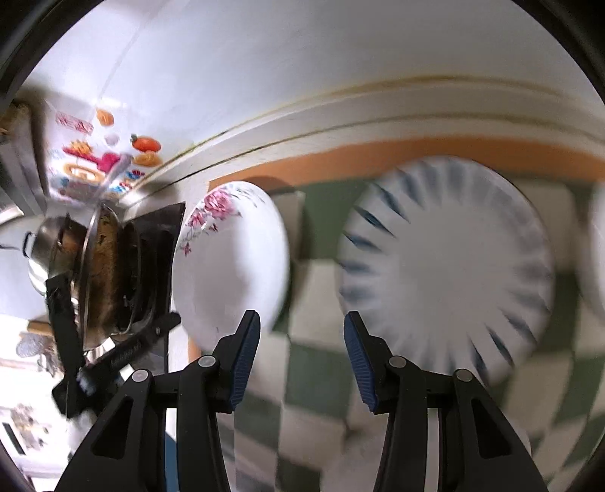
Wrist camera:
[INFO] the white wall at (x=302, y=76) camera range: 0.175 m
[INFO] the blue-leaf plate at (x=446, y=273) distance from lens: 0.163 m
[INFO] lens-to-pink-rose plate at (x=230, y=260) distance: 0.283 m
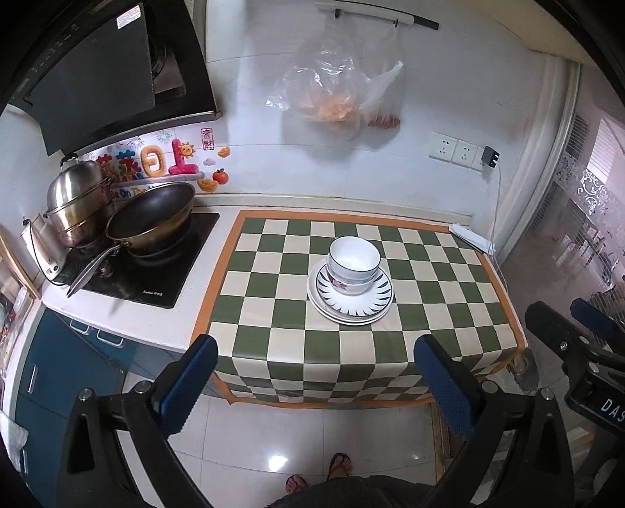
[INFO] the black wok at (x=150, y=217) camera range: 0.640 m
[INFO] pixel (x=282, y=295) distance from lens: 0.567 m
[INFO] lens-to-hob at (x=141, y=270) distance: 0.581 m
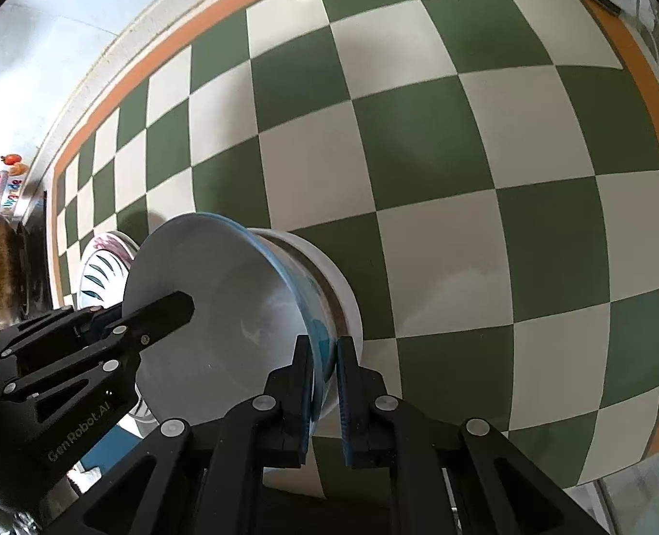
[INFO] pixel (x=185, y=322) camera range: 0.147 m
[INFO] pixel (x=437, y=357) distance from lens: 0.172 m
[INFO] lens-to-pixel (x=291, y=417) distance: 0.073 m
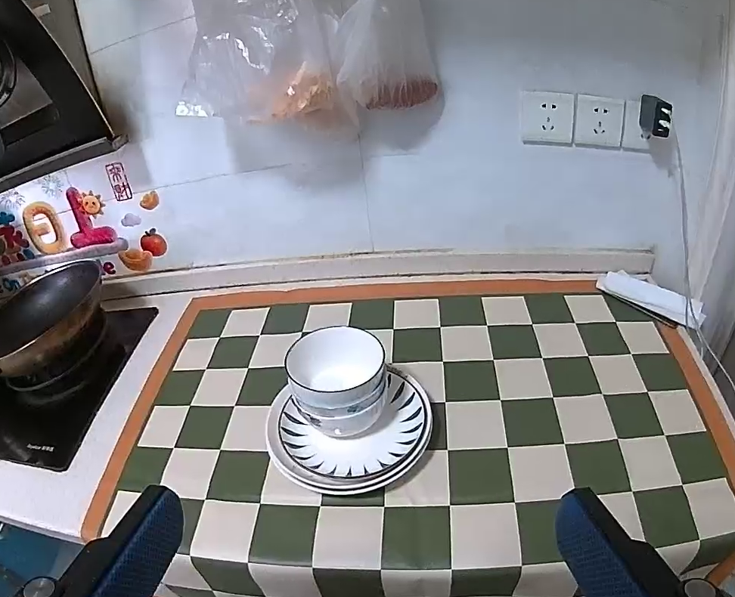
[INFO] the green-and-cream checked counter at (x=559, y=420) camera range: 0.557 m
[INFO] the white power strip at (x=650, y=295) distance from lens: 0.706 m
[INFO] lens-to-pixel (x=486, y=301) distance: 0.775 m
